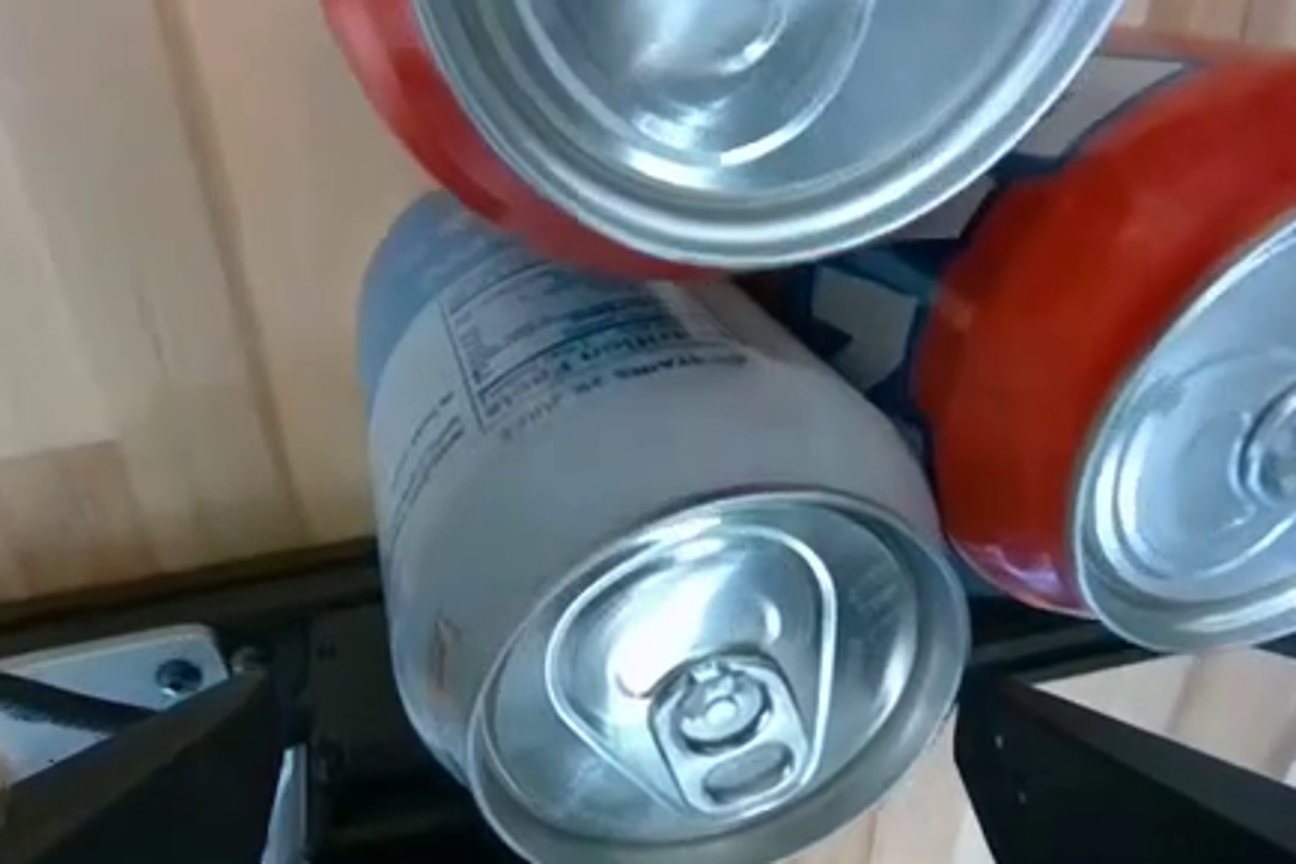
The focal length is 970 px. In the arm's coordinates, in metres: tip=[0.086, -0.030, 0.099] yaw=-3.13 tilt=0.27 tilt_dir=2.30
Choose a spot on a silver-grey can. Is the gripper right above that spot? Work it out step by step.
Silver-grey can: at (665, 645)
Where the gripper would land: (628, 714)
Error right in the picture ~ 0.000 m
Error up in the picture ~ 0.017 m
Picture right, in the arm's axes = (cos(yaw), sin(yaw)) = (cos(-3.13), sin(-3.13)) = (-1.000, -0.012)
Picture up, in the arm's axes = (-sin(yaw), cos(yaw)) = (0.012, -1.000)
Move = error right * picture right + error up * picture up = 0.000 * (-1.000, -0.012) + 0.017 * (0.012, -1.000) = (0.000, -0.017) m
Goal = tip + move = (0.086, -0.030) + (0.000, -0.017) = (0.086, -0.047) m
Distance to move = sqrt(0.000**2 + (-0.017)**2) = 0.017 m
Lined up (within 0.02 m)? 0.017 < 0.02, so yes
